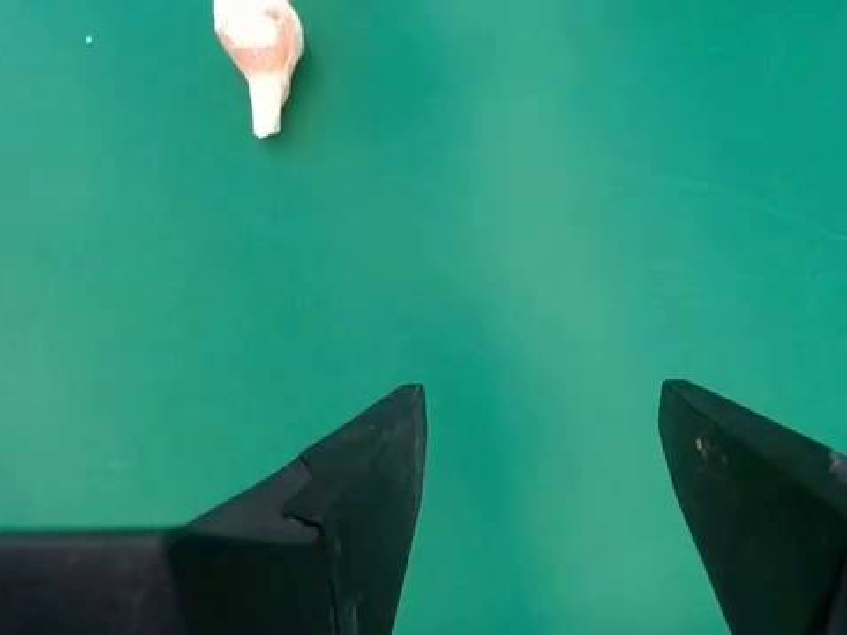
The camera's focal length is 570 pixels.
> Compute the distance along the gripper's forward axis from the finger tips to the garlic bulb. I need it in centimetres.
about 20.0 cm
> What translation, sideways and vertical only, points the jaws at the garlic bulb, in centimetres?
left by 10.9 cm / up by 7.7 cm
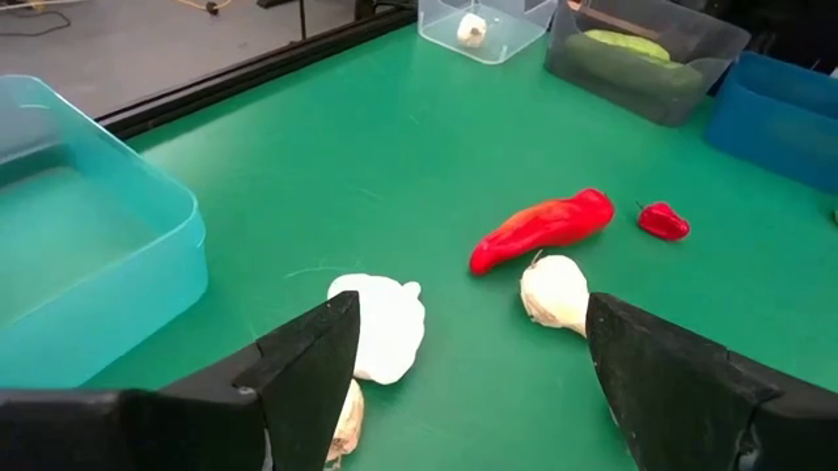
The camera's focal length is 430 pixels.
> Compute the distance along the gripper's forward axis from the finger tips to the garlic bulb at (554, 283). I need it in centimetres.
about 14.1 cm
